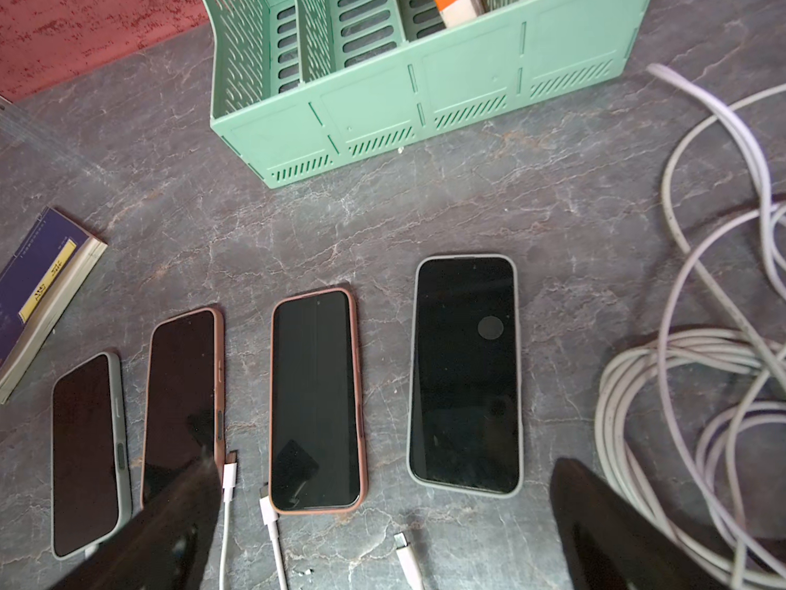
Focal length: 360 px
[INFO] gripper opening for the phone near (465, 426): 7.5 cm
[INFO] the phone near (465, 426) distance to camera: 23.7 cm
